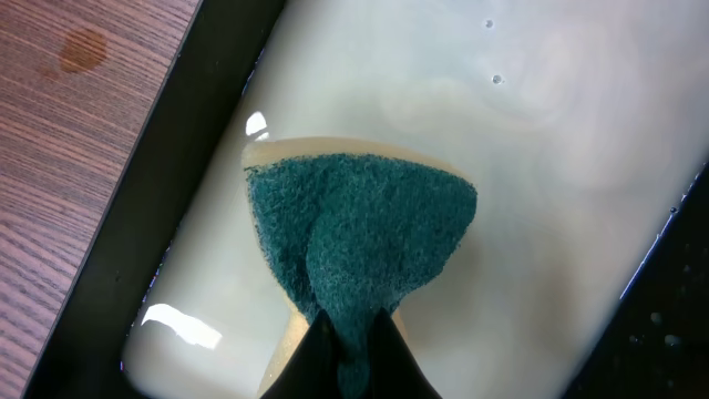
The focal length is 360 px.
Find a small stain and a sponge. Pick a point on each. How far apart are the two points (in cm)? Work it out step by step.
Small stain: pixel (82, 54), depth ≈ 14.0 cm
Sponge: pixel (362, 206), depth ≈ 9.1 cm
Gap in the image plane ≈ 12.4 cm
Depth gap = 14.0 - 9.1 = 4.9 cm
Straight-line distance = √(gap in the image plane² + depth gap²) = √(12.4² + 4.9²) = 13.3 cm
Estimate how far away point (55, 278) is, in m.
0.149
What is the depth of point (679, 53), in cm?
13.5
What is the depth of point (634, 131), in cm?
13.8
